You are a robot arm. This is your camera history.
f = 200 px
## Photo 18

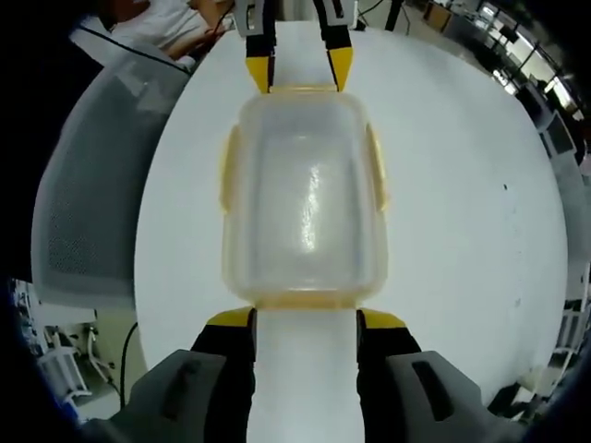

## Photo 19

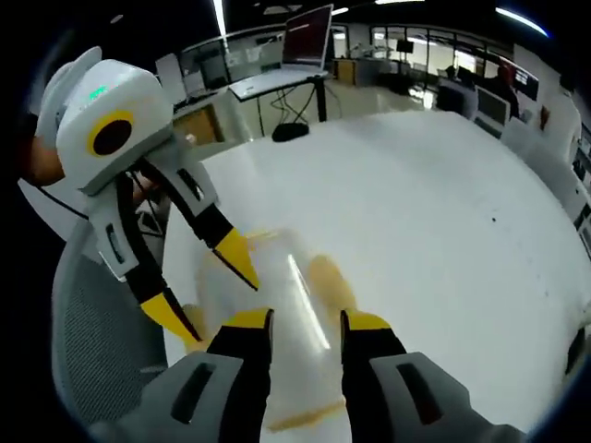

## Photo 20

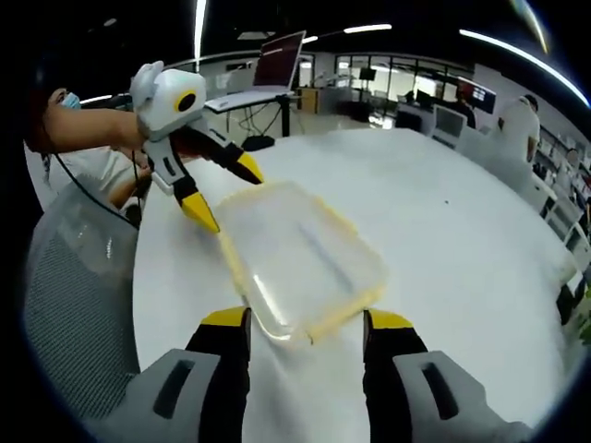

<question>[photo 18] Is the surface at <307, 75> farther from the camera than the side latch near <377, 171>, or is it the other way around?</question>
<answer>the surface at <307, 75></answer>
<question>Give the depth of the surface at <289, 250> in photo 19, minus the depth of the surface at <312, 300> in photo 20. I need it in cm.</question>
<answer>8.3 centimetres</answer>
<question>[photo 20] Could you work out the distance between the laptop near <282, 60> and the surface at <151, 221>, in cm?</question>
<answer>65.9 centimetres</answer>
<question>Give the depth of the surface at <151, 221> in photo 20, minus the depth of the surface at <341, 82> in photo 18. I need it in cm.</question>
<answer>14.9 centimetres</answer>
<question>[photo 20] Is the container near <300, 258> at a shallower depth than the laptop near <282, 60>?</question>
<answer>yes</answer>
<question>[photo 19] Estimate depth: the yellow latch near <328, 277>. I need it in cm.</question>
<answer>22.9 centimetres</answer>
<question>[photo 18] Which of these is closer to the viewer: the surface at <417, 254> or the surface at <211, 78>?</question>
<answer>the surface at <417, 254></answer>
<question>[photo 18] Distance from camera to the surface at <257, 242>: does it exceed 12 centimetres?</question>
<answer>yes</answer>
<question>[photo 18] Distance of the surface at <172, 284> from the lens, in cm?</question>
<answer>18.1 centimetres</answer>
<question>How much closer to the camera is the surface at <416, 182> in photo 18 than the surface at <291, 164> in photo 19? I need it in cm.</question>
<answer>19.2 centimetres</answer>
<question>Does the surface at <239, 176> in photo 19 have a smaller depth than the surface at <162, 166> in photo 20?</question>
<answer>no</answer>
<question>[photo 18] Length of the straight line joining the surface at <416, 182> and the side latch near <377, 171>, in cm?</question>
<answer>5.2 centimetres</answer>
